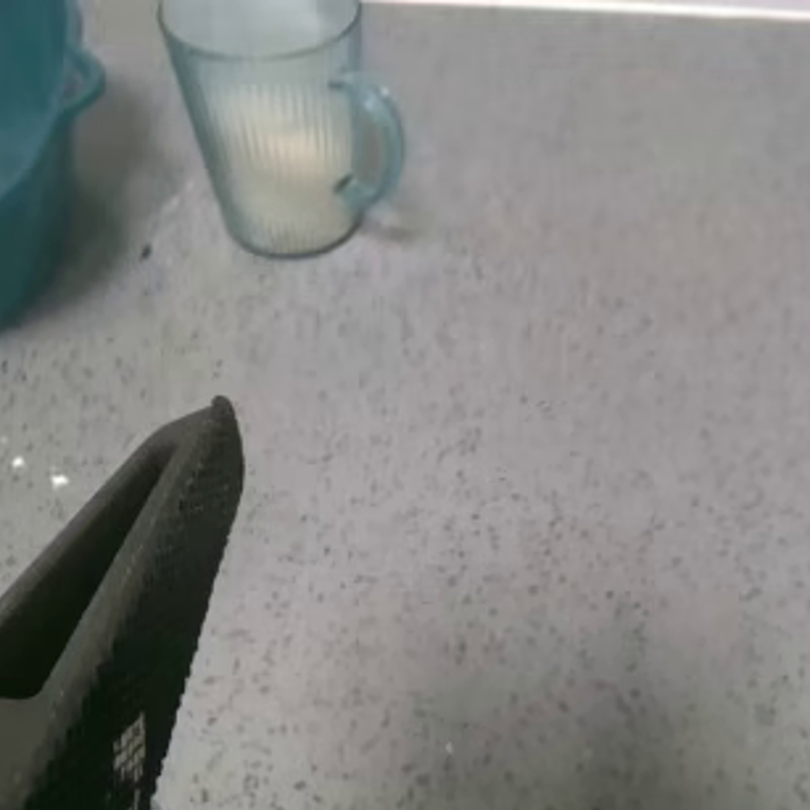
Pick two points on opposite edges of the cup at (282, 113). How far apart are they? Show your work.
True span ≈ 8.5 cm
Edge pixels: (197, 142), (378, 82)
Apparent span = √((378 − 197)² + (142 − 82)²) = 191 px
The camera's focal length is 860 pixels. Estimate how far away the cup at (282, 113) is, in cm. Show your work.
Depth = focal length × true span ÷ apparent span = 860 × 8.5 ÷ 191 = 38.3 cm
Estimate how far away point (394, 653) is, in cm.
31.5
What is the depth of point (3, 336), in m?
0.390
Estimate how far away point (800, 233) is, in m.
0.457
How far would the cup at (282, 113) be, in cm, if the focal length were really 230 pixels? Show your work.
Depth = focal length × true span ÷ apparent span = 230 × 8.5 ÷ 191 = 10.2 cm
